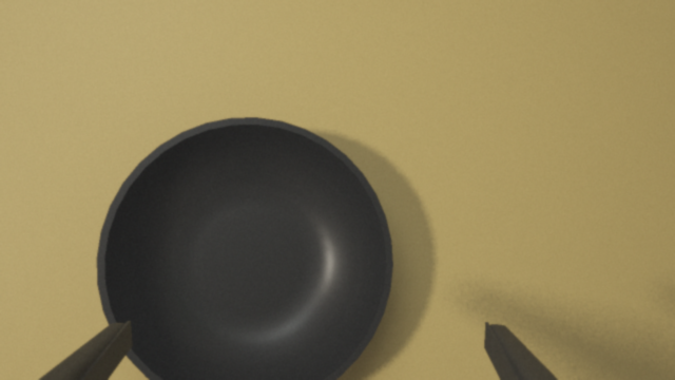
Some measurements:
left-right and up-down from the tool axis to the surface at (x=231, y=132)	3.8 centimeters to the left; 3.0 centimeters up
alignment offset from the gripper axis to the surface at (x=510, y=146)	9.1 centimeters to the right; 1.8 centimeters up
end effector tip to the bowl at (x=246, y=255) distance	13.8 centimeters
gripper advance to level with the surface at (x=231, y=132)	12.6 centimeters
